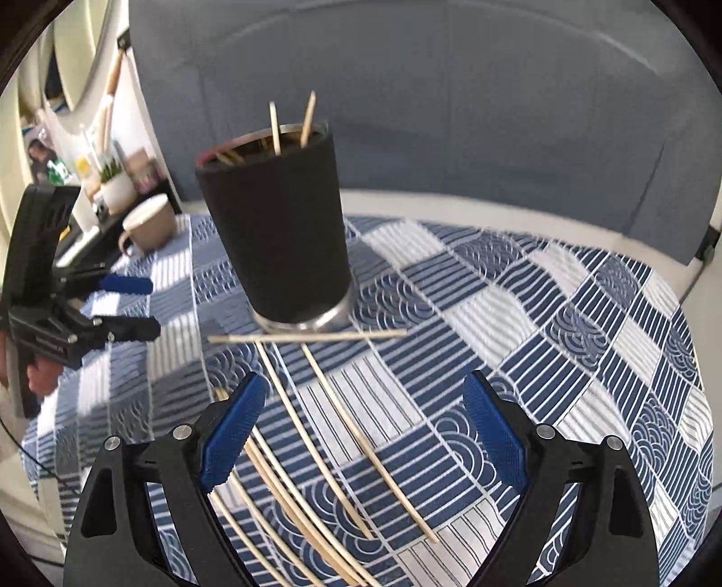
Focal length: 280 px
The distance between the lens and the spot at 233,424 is 8 cm.
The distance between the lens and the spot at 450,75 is 25 cm.
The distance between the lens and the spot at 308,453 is 18 cm.
